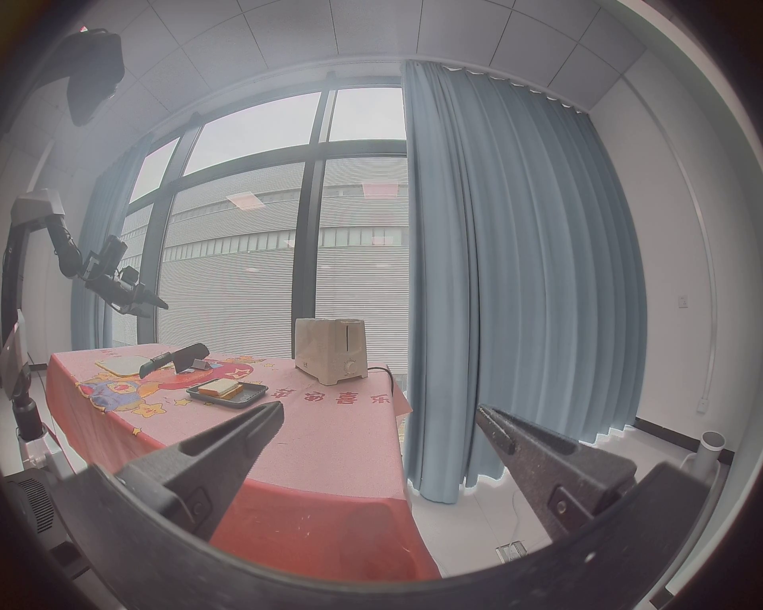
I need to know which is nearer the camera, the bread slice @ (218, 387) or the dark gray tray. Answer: Looks like the bread slice.
